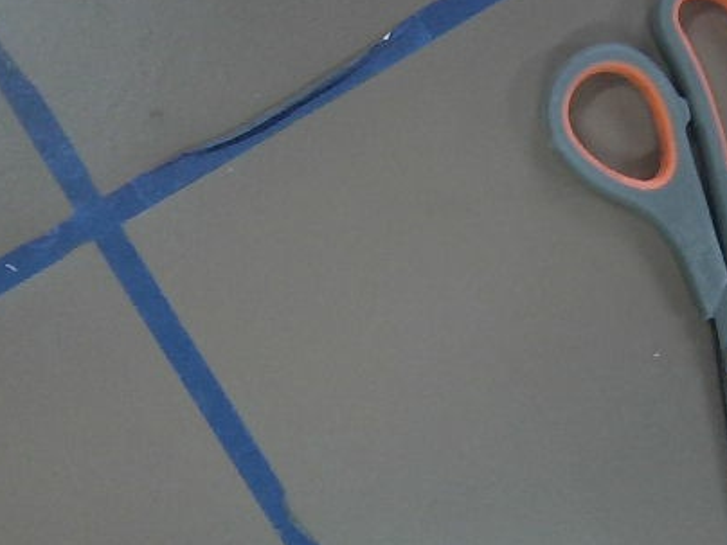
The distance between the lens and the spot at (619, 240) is 10.5 inches.
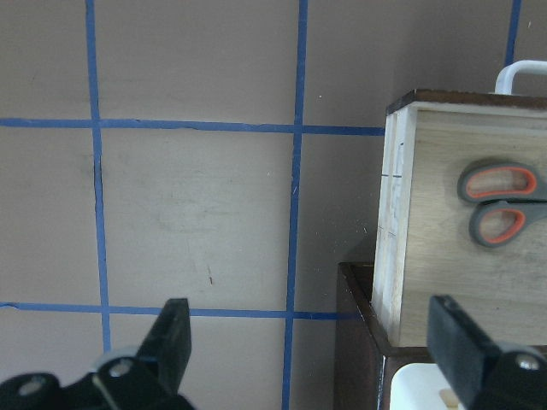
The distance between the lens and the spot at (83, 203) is 19.4 inches.
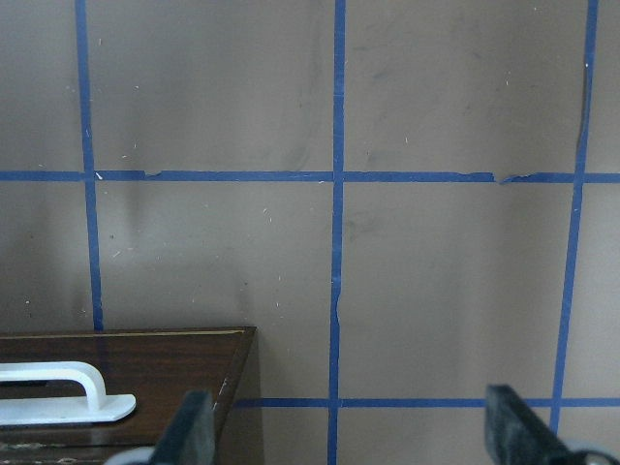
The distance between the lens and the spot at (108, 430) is 12.5 inches.
